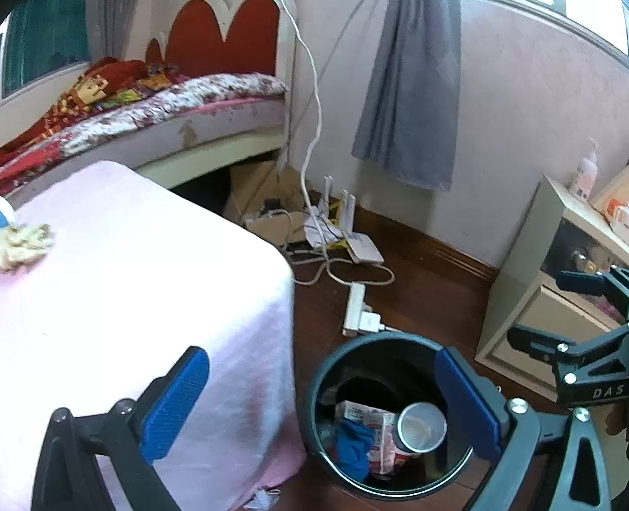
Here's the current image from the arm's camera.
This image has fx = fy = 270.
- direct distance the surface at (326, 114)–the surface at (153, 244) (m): 0.895
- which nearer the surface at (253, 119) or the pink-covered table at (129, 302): pink-covered table at (129, 302)
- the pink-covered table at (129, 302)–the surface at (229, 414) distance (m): 0.111
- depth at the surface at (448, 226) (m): 0.844
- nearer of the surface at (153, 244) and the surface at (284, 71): surface at (153, 244)
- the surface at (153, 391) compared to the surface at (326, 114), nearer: surface at (153, 391)
